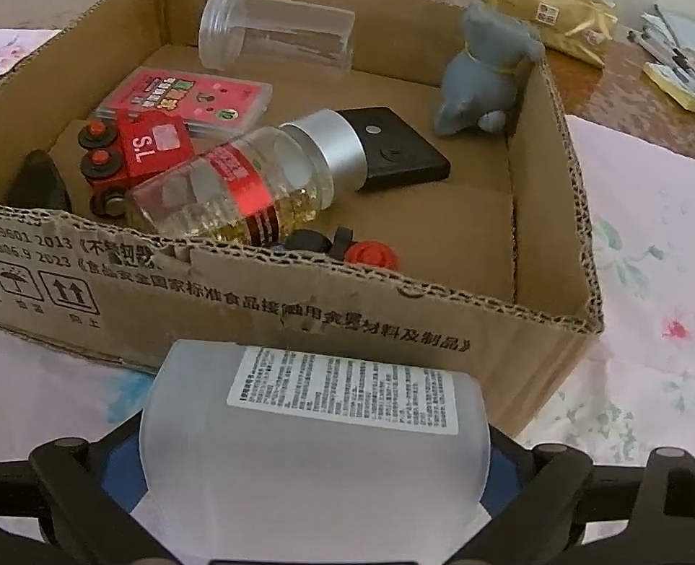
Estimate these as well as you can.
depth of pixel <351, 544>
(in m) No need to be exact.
0.12
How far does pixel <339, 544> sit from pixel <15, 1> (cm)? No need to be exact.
60
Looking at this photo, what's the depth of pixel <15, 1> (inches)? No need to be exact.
17
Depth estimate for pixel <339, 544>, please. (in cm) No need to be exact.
12
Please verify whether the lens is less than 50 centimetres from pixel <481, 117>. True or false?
True.
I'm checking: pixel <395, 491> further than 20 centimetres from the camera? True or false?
False.
